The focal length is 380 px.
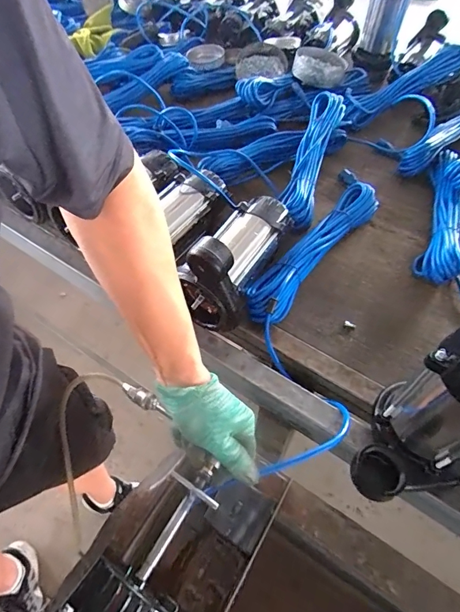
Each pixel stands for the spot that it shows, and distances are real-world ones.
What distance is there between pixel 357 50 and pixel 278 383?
3.488 ft

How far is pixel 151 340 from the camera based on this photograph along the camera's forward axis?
40.4 centimetres

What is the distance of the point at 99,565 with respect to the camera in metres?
0.361

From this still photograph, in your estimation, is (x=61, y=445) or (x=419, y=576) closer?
(x=419, y=576)

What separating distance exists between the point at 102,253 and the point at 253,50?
0.998 metres

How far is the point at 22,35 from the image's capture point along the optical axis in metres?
0.204

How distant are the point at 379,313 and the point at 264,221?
0.789 ft

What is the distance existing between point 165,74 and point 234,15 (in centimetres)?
41.3

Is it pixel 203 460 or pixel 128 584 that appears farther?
pixel 203 460

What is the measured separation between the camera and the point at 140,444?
49.47 inches

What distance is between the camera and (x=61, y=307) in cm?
159.8

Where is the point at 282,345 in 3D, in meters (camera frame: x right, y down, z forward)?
(0.079, 0.059, 0.585)

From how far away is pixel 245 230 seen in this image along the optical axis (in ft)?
2.015

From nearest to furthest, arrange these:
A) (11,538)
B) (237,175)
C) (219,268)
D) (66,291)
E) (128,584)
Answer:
(128,584)
(219,268)
(237,175)
(11,538)
(66,291)

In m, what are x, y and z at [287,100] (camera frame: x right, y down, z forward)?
(0.146, -0.527, 0.944)

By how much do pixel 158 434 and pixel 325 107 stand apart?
1.076 metres

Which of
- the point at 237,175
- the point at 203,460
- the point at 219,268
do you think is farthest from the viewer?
the point at 237,175

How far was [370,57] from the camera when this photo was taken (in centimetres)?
108.1

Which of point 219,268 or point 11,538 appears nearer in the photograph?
point 219,268

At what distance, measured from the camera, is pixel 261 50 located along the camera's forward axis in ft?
3.436

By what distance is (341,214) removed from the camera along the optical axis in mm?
690

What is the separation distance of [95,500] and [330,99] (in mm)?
1155

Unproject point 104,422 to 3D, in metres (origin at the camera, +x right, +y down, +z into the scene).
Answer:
(-0.251, 0.231, 0.772)
